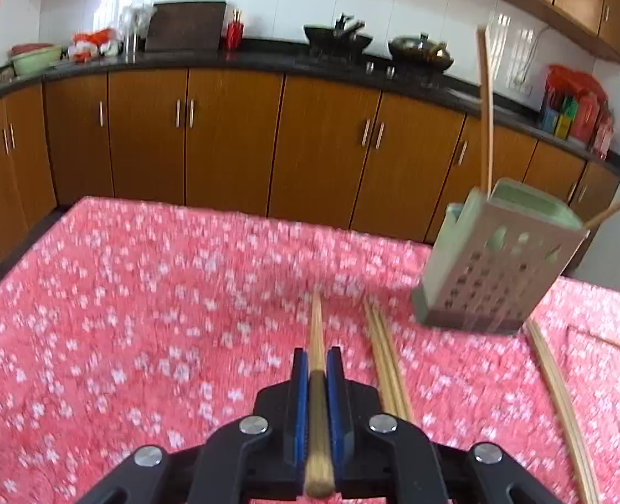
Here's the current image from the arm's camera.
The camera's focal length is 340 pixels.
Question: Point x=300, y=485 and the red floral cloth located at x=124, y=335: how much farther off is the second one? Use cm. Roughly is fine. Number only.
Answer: 18

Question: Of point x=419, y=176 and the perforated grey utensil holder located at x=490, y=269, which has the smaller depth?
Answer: perforated grey utensil holder located at x=490, y=269

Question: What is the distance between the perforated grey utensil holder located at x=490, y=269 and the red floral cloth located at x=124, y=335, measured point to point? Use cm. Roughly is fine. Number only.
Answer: 32

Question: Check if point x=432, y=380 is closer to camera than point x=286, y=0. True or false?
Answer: True.

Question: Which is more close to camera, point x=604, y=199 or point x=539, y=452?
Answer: point x=539, y=452

